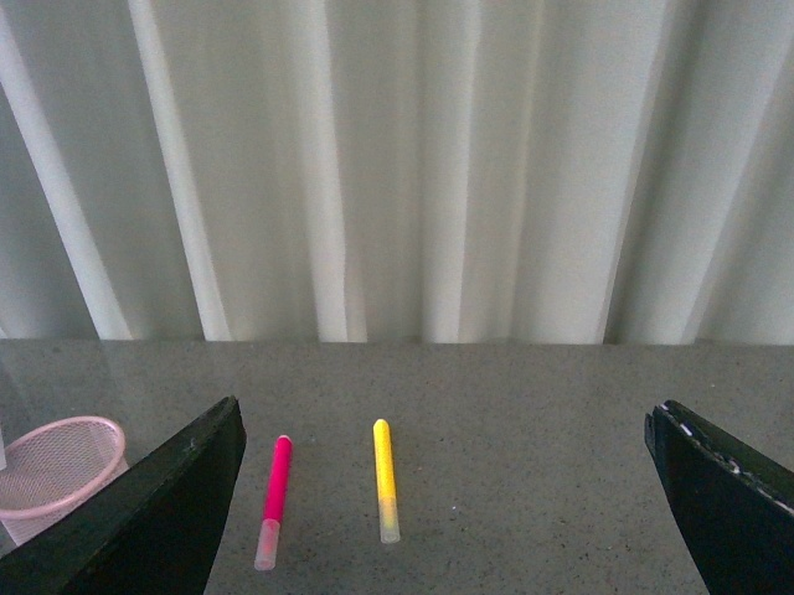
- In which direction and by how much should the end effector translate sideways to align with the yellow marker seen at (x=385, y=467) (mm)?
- Left by 20 mm
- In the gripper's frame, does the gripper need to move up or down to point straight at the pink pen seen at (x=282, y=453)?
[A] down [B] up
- A
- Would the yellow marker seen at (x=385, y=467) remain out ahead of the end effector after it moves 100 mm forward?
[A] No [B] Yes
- B
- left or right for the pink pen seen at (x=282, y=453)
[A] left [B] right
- A
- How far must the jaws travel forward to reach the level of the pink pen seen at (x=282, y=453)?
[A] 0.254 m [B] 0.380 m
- A
